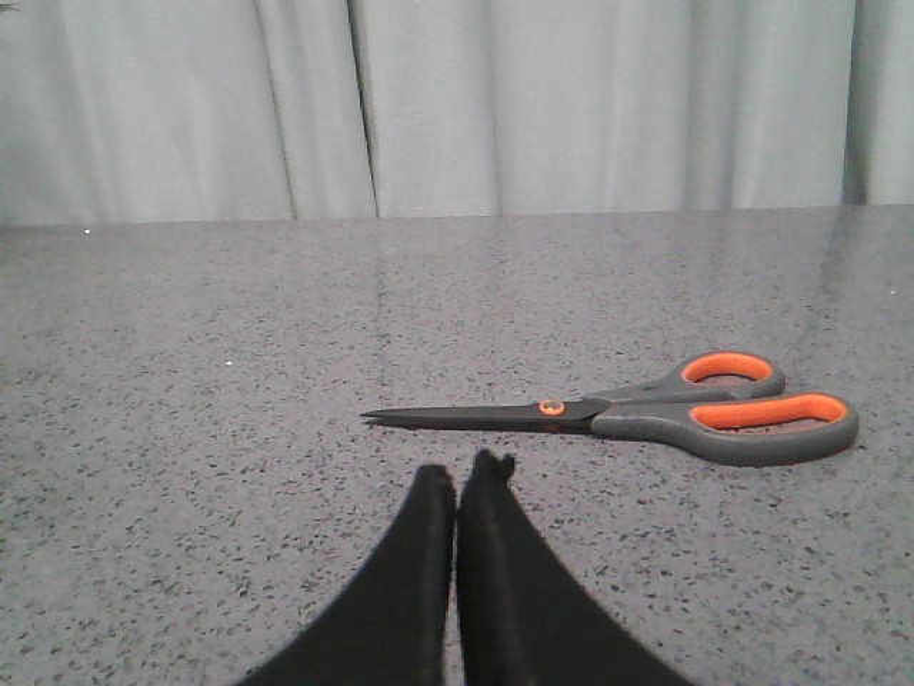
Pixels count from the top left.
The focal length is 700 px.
Euclidean distance to the scissors from fingertips:
208 mm
